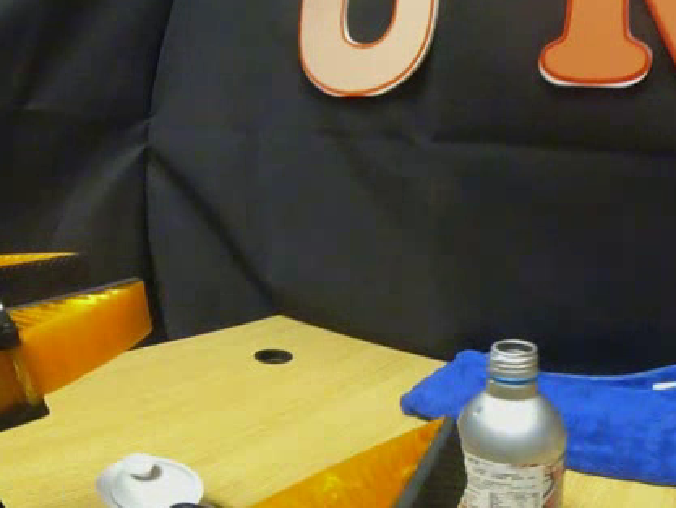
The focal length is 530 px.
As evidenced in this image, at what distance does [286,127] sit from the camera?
791mm

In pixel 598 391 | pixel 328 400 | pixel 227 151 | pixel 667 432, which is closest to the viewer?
pixel 667 432

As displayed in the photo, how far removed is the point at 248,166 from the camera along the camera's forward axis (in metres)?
0.868

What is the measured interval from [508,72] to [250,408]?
1.719 ft

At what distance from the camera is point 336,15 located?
693 mm

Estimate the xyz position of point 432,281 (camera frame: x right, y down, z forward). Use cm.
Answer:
(12.0, 4.0, 66.4)

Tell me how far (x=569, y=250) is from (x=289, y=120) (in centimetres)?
47.6

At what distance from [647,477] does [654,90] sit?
424mm

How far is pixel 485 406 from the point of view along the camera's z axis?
26.2cm

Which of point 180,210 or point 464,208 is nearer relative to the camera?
point 464,208

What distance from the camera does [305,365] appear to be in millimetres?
715

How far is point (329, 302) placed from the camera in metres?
0.810

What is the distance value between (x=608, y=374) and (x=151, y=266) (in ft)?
2.990

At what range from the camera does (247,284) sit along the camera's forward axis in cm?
93.5

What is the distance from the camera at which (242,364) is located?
0.723 m

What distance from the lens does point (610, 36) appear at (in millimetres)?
425

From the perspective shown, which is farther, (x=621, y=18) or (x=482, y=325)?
(x=482, y=325)

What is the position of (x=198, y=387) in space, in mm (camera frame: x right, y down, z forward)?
(-199, 190, 654)

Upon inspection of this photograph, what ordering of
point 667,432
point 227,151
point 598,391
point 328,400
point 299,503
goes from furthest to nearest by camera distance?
1. point 227,151
2. point 328,400
3. point 598,391
4. point 667,432
5. point 299,503

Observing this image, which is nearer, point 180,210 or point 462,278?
point 462,278

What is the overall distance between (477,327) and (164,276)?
724 millimetres

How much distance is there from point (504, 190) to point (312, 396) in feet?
1.188

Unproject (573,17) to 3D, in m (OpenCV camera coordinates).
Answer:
(0.222, -0.279, 0.448)
